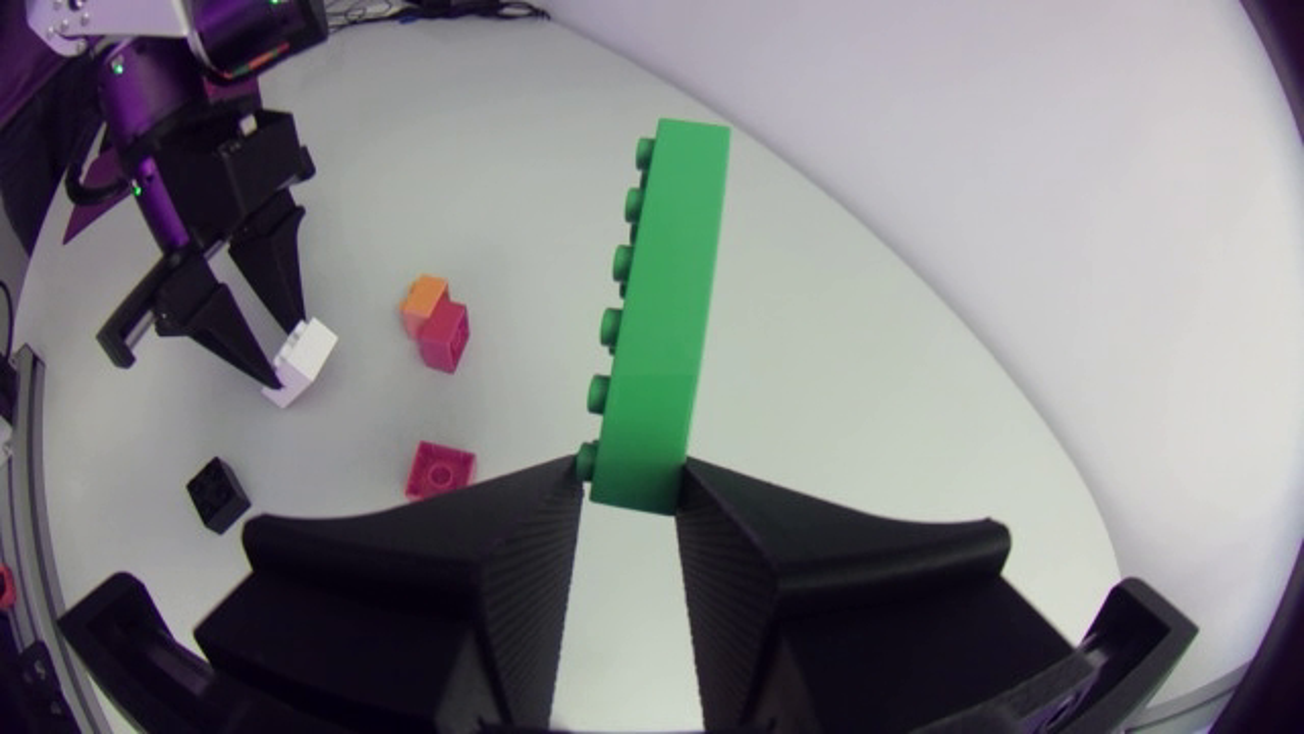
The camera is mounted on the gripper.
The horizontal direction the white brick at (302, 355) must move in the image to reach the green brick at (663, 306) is right.
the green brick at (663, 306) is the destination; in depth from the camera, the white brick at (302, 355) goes closer
